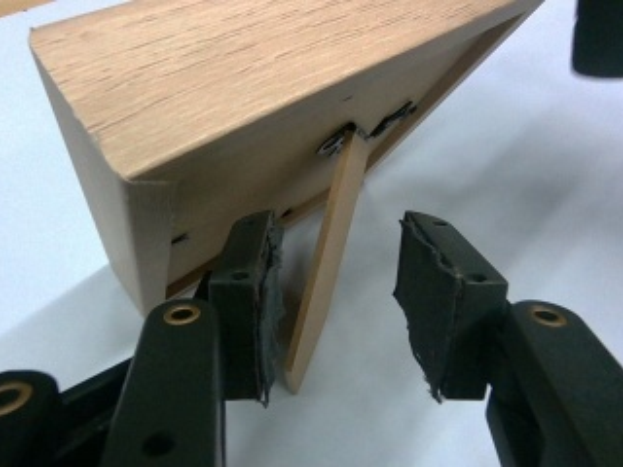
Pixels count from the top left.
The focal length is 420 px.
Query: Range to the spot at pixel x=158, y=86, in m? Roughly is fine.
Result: 0.06 meters
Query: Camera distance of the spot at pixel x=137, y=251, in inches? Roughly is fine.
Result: 3 inches
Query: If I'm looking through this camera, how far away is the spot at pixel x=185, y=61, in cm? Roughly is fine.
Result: 7 centimeters
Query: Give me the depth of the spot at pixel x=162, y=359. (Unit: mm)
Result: 60 millimeters
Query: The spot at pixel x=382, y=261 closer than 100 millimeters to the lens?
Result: nope
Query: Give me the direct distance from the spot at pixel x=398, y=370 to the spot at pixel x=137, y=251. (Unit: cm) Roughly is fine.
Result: 11 centimeters
